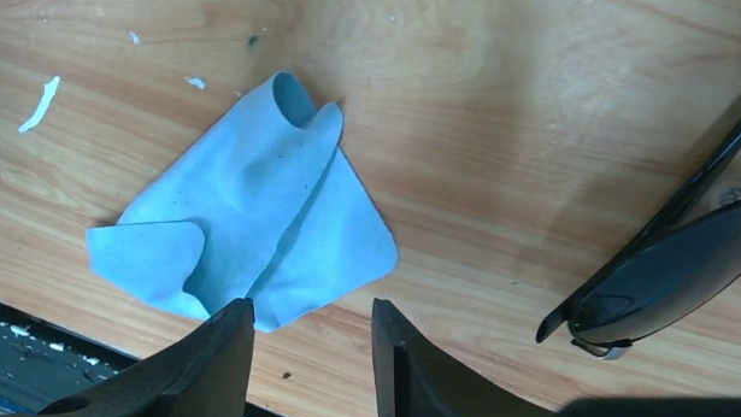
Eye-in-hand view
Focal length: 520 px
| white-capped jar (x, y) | Not in the image |
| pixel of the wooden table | (499,80) |
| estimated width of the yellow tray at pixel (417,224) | Not visible |
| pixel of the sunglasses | (686,260) |
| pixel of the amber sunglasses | No amber sunglasses visible |
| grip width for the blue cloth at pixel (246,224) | 8.5 cm |
